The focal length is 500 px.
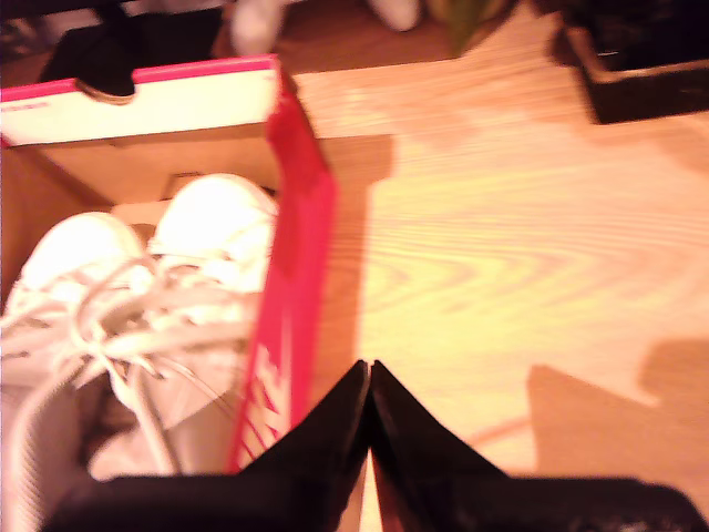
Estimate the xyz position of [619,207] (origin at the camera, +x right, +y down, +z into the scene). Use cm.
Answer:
(14.9, -3.4, 29.3)

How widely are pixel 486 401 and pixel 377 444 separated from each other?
164 millimetres

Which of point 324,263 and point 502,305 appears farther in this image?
point 324,263

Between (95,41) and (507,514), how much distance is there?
0.594 metres

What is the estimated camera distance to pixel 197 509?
2.10 inches

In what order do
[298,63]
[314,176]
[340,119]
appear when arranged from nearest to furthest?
1. [314,176]
2. [340,119]
3. [298,63]

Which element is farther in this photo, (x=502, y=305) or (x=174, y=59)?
(x=174, y=59)

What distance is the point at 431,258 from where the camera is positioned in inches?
12.05

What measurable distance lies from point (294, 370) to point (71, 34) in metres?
0.481

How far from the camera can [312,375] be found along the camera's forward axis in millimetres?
287

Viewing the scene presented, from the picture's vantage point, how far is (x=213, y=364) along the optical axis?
22.8cm

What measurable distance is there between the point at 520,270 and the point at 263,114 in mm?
171

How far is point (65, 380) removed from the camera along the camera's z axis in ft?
0.663

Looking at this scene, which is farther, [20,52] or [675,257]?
[20,52]

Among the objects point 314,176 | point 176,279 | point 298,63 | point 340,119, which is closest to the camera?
point 176,279

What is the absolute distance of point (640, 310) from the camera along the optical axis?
26.1cm

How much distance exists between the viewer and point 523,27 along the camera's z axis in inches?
15.24

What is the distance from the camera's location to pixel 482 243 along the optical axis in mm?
303

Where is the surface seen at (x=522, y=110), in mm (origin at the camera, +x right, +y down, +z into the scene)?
(110, -107, 347)

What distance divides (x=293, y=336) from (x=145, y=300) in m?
0.073

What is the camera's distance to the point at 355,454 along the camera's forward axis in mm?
96

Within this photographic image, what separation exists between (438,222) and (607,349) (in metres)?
0.121

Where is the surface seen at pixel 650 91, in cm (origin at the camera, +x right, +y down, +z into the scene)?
(16.9, -10.2, 29.6)
